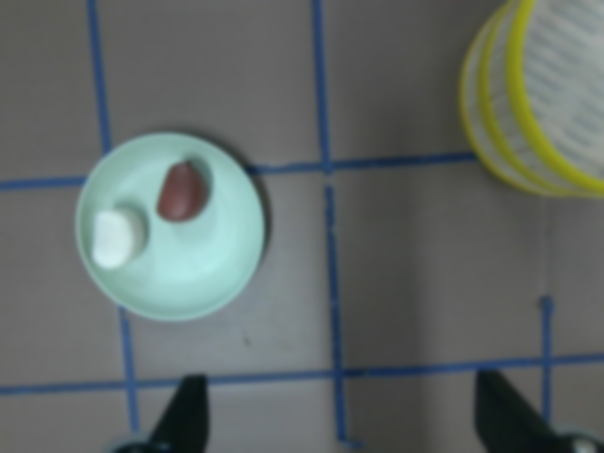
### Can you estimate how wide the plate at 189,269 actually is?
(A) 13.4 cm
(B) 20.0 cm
B

